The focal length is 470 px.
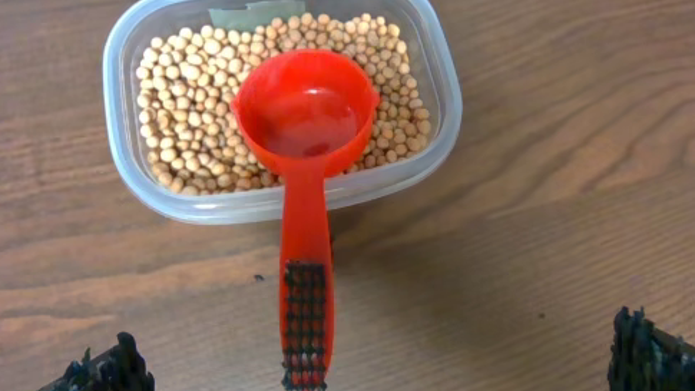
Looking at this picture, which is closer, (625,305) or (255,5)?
(255,5)

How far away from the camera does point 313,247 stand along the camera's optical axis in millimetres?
184

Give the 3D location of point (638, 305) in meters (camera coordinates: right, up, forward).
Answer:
(0.176, -0.067, 0.270)

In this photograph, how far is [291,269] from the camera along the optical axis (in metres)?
0.181

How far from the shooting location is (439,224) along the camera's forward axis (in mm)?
277

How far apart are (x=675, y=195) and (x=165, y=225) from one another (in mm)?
319

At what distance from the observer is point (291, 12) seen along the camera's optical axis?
9.60 inches

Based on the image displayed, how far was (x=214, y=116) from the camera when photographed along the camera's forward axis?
0.234 m

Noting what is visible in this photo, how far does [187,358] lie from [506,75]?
264mm

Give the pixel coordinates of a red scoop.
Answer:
(303, 148)

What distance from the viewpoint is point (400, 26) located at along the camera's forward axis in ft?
0.822

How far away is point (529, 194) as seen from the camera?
0.942ft

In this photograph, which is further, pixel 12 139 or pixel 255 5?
pixel 12 139

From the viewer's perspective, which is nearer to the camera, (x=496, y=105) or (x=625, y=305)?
(x=625, y=305)

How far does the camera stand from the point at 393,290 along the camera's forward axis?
0.865 feet

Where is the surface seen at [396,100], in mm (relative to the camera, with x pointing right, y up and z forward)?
(26, 50, 250)

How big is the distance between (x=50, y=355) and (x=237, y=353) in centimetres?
9.4

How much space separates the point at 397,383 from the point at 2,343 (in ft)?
0.677
